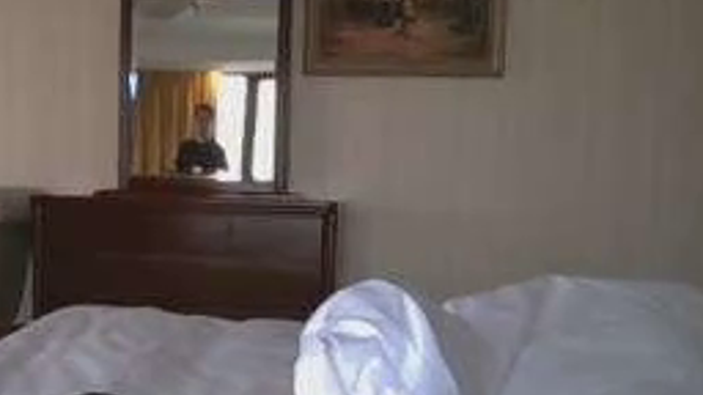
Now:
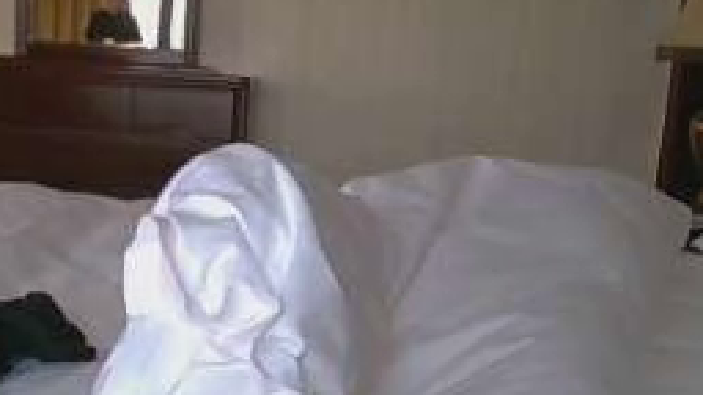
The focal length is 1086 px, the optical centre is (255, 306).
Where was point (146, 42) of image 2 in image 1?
[233, 169]
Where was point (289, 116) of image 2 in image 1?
[374, 237]
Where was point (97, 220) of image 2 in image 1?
[216, 339]
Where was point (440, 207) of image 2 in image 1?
[525, 321]
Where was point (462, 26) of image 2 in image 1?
[535, 147]
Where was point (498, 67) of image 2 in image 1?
[572, 184]
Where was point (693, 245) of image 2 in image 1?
out of view
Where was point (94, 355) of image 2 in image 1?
out of view
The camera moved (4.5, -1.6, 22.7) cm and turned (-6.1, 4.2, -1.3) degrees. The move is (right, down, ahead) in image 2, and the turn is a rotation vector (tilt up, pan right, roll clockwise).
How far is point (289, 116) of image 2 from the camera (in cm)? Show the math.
Match in image 1: (374, 237)
Lens distortion: small
Corrected for the turn = (374, 237) rotated by (6.1, -4.2, 1.3) degrees = (298, 122)
Parallax in x = 298 − 289 = 9 px, too small to triangulate
Depth ≈ 422.3 cm
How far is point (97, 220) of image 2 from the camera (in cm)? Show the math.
Match in image 1: (216, 339)
Lens distortion: small
Corrected for the turn = (216, 339) rotated by (6.1, -4.2, 1.3) degrees = (136, 221)
Parallax in x = 136 − 97 = 39 px
Pixels from centre = 136 − 255 = -119 px
Depth = (focal length × move right − pixels from centre × move ahead) / parallax = (1086 × 4.5 − (-119) × 22.7) / 39 = (4887 − (-2701.3)) / 39 = 7588.3 / 39 = 194.6 cm
